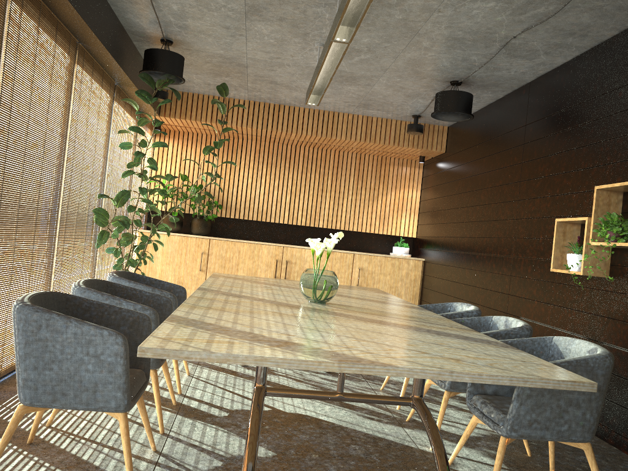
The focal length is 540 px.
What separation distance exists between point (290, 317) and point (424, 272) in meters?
6.65

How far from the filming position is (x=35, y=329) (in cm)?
268

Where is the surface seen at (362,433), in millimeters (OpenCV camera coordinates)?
(361, 1467, 4023)

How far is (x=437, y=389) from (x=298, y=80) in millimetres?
4284

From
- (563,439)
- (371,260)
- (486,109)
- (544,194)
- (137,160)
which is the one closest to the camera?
(563,439)

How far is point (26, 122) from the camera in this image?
4331 mm

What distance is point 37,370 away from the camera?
2687mm

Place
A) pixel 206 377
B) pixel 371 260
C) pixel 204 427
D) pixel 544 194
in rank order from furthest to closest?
pixel 371 260 → pixel 544 194 → pixel 206 377 → pixel 204 427

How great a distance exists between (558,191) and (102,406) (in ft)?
15.4

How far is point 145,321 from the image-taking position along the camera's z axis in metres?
3.33

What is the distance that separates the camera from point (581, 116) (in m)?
5.24

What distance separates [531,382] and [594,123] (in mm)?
3709

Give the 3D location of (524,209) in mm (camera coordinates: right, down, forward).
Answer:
(2383, -296, 6170)

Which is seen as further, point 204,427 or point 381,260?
point 381,260

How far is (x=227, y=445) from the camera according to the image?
139 inches

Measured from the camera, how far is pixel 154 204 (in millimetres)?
8175

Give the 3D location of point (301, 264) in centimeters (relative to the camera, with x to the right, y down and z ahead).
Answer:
(-21, 49, 925)

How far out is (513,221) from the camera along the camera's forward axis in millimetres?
6403

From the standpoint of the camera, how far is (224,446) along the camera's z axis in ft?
11.6

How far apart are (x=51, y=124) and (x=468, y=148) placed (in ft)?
18.2

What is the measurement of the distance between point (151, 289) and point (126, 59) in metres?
3.12

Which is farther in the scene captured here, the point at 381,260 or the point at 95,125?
the point at 381,260

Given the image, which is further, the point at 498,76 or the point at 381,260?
the point at 381,260
